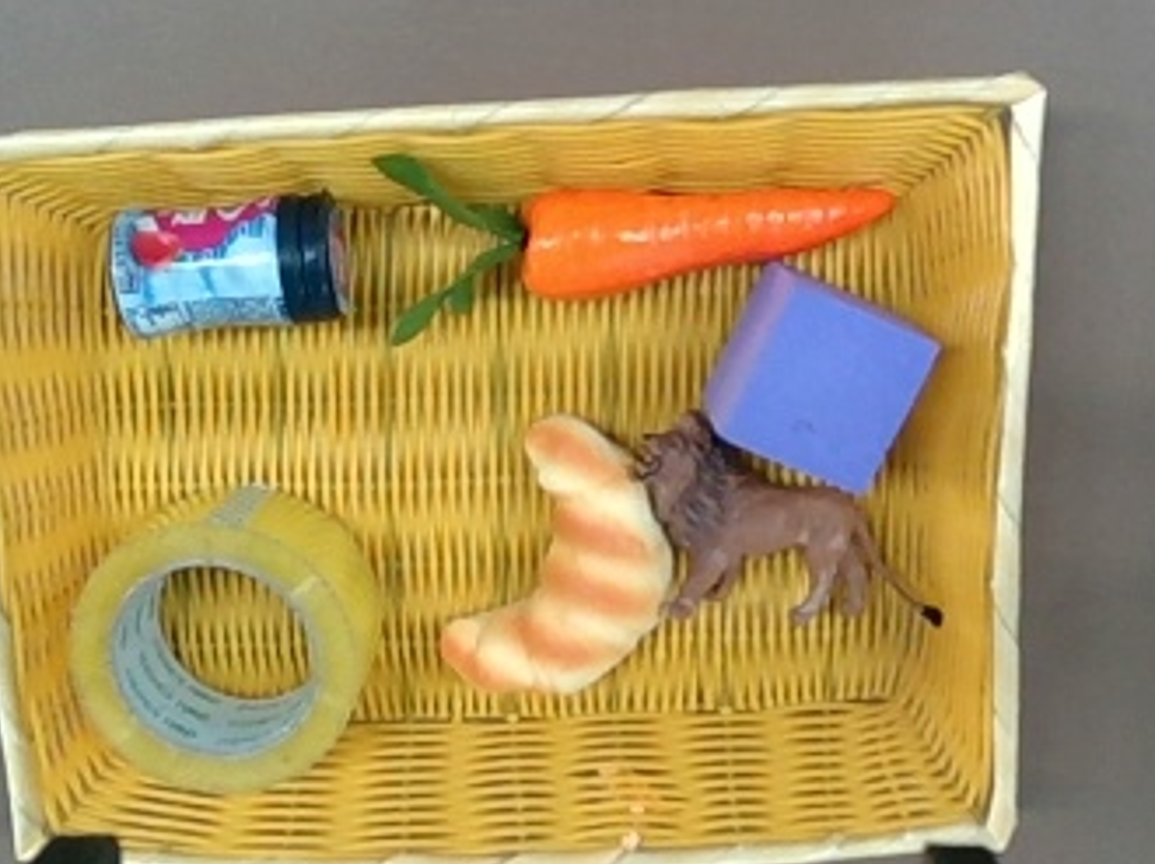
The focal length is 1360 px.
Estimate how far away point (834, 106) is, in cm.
45.6
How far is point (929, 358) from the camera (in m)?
0.47
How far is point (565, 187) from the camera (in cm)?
50.1
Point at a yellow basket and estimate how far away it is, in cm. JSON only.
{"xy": [750, 743], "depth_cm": 55.2}
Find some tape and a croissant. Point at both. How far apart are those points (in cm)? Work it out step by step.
Tape: pixel (183, 729), depth ≈ 53.1 cm
Croissant: pixel (603, 578), depth ≈ 52.3 cm
Difference in the image plane ≈ 17.6 cm
Depth difference = 53.1 − 52.3 = 0.8 cm
Total distance = √(difference in the image plane² + depth difference²) = √(17.6² + 0.8²) = 17.6 cm
